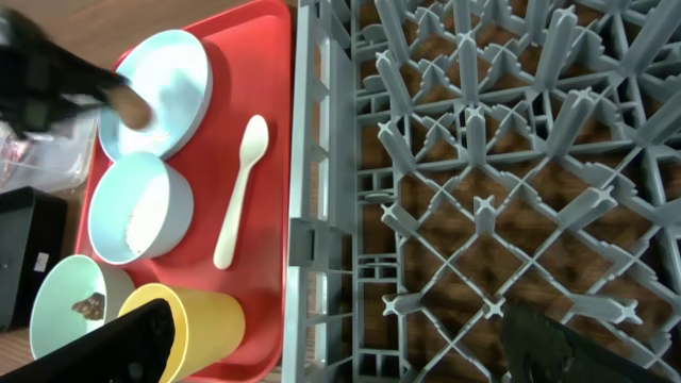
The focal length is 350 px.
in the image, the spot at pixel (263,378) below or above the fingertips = below
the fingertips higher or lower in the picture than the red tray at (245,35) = lower
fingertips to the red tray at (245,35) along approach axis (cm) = 38
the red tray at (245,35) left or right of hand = left
